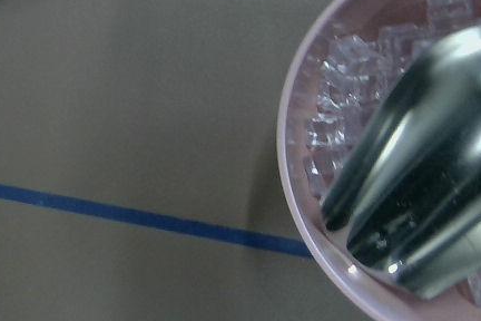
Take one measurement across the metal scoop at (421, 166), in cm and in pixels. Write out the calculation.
True size ≈ 12.1 cm
Edges: (421, 56), (421, 295)
Apparent size = 295 - 56 = 239 px
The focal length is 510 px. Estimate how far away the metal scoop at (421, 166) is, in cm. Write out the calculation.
Depth = focal length · true size / apparent size = 510 · 12.1 / 239 = 25.8 cm
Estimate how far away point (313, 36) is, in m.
0.258
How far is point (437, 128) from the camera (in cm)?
25.4
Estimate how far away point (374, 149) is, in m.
0.260
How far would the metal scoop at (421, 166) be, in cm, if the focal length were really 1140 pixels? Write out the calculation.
Depth = focal length · true size / apparent size = 1140 · 12.1 / 239 = 57.7 cm
